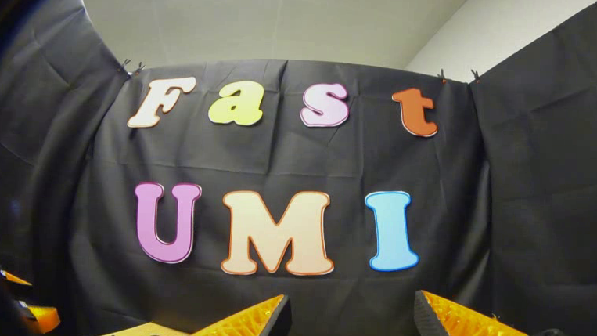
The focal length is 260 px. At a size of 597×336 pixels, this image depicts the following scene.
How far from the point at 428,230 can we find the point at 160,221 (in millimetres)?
899

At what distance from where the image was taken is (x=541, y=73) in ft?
1.809

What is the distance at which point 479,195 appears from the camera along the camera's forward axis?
77.5 centimetres

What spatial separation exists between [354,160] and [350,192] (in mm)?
122

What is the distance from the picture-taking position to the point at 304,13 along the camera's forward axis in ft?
5.011

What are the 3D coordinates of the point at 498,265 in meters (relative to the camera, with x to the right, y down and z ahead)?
(0.759, 0.432, 0.674)

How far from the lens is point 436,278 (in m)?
0.692

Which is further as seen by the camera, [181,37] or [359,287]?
[181,37]

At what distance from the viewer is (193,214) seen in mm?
738

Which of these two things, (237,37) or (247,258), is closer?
(247,258)

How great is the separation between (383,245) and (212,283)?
569mm

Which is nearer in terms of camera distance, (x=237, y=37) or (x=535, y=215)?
(x=535, y=215)

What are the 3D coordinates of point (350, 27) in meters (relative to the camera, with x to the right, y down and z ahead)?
(0.339, -1.263, 1.661)

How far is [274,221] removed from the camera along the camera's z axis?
0.743 metres

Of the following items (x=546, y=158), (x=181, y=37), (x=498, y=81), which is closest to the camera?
(x=546, y=158)

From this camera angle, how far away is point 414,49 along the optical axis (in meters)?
1.834

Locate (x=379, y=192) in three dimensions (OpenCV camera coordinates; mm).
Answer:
(259, 88, 773)

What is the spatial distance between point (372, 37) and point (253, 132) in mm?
1611

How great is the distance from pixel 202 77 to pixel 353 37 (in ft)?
4.771

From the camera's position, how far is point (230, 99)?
2.738ft

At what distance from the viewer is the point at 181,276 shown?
70.2 centimetres

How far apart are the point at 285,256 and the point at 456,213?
2.037ft

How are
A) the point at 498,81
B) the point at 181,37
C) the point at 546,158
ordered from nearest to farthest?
1. the point at 546,158
2. the point at 498,81
3. the point at 181,37
